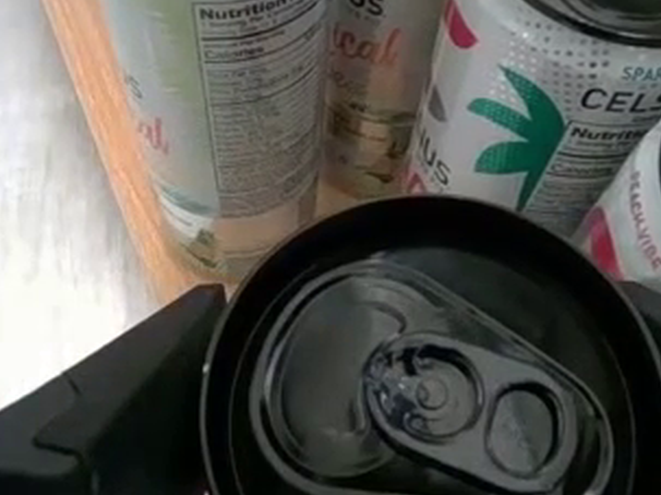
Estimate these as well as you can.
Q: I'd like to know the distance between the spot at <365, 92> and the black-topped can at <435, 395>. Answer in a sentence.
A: I'd say 16.2 cm.
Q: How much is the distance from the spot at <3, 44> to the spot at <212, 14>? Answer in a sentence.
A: My estimate is 27.0 cm.
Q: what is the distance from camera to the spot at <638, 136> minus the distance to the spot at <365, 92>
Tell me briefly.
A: -9.3 cm.
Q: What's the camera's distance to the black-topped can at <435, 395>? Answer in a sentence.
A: I'd estimate 8.2 cm.
